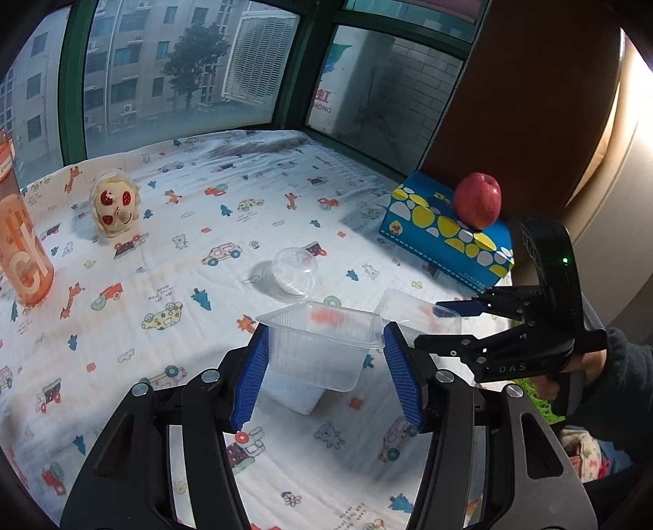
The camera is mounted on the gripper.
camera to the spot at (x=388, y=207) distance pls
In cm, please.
About 38 cm.
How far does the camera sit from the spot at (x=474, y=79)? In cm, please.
About 32 cm.
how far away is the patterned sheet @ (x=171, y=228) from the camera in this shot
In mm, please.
About 300 mm.
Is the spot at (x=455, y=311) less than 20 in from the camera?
Yep.
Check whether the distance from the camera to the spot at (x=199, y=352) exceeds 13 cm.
Yep.
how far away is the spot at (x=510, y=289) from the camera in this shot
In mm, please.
About 220 mm.
